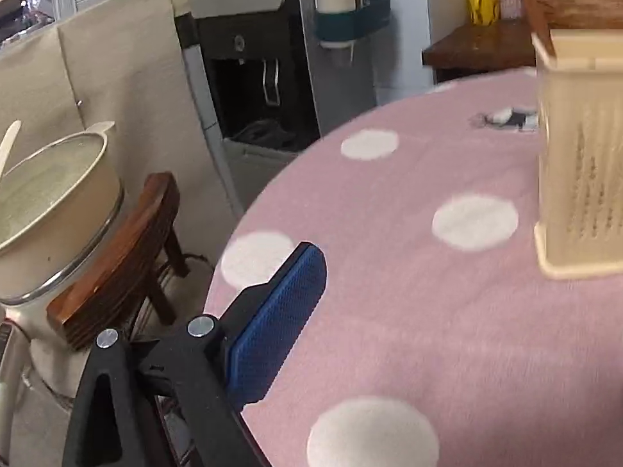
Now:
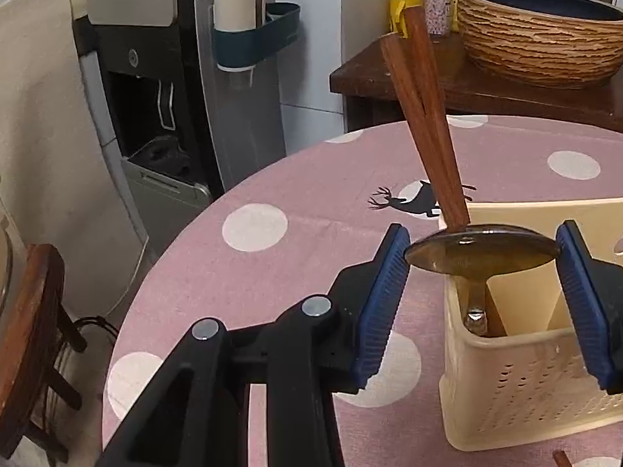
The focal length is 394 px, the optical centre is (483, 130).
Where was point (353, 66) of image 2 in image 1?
[441, 45]
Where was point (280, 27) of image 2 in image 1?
[375, 11]
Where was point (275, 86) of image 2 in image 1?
[369, 70]
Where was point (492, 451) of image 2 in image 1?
[580, 280]
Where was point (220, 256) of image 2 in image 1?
[339, 164]
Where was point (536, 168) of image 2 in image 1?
hidden
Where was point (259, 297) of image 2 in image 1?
[377, 185]
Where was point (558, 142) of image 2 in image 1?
out of view
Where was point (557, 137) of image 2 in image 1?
out of view
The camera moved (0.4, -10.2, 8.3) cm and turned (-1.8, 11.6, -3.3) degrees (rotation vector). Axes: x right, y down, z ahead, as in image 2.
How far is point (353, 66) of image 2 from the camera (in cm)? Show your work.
Same point in image 1: (441, 45)
Lens distortion: too large to triangulate
Depth by eye ~ 74.1 cm
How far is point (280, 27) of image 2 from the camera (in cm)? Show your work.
Same point in image 1: (375, 11)
Lens distortion: too large to triangulate
Depth by eye ~ 60.4 cm
